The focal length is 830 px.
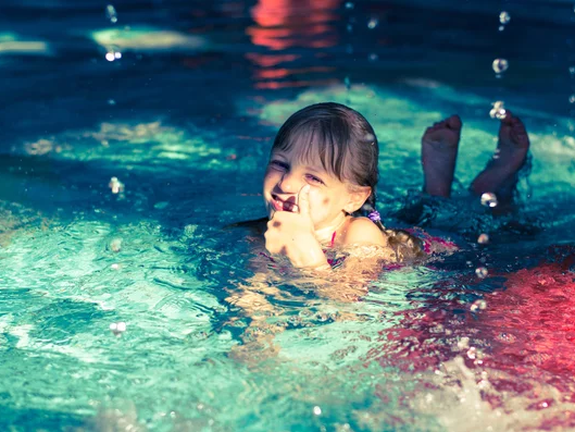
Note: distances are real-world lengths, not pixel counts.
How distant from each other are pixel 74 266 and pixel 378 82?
3.15 m

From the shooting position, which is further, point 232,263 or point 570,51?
point 570,51

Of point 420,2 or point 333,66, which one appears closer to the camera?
point 333,66

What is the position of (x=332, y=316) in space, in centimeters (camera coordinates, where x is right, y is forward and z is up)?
(13, 243, -29)

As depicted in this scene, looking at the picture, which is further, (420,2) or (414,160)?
(420,2)

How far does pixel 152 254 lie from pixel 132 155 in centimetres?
140

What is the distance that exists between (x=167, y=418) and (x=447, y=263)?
1294 millimetres

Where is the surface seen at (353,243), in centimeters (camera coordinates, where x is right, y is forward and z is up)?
(22, 275, -9)

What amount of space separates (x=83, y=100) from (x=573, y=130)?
2.91 meters

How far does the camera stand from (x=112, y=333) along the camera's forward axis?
2.37 metres

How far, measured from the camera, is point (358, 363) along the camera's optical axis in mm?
2178

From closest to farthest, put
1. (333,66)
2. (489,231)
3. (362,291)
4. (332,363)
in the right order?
(332,363) → (362,291) → (489,231) → (333,66)

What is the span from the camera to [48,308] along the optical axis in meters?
2.51

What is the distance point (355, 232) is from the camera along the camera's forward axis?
2754mm

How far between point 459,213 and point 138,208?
1.33 metres

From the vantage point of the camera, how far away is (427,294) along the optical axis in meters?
2.59

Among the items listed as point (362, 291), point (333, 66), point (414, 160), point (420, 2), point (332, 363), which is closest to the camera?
point (332, 363)

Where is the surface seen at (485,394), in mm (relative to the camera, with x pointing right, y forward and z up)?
(480, 2017, -432)

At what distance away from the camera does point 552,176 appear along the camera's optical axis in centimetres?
415

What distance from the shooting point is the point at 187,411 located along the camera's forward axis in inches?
78.9

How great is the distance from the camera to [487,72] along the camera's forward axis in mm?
5737

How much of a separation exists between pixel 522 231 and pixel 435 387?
1.46m

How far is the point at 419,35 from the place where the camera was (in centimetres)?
663
